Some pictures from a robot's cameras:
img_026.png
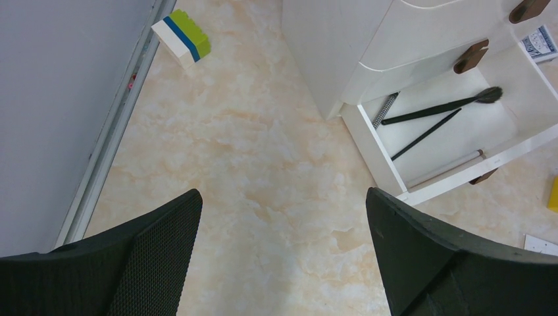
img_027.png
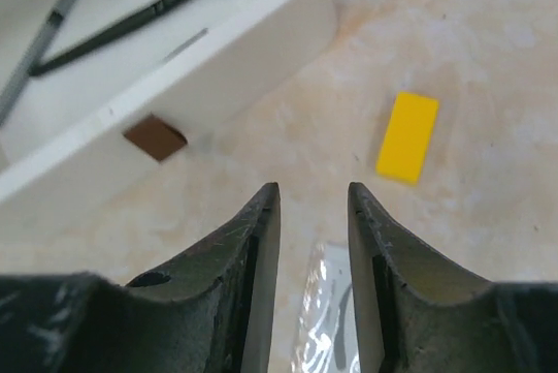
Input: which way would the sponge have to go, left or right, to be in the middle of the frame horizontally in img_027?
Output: left
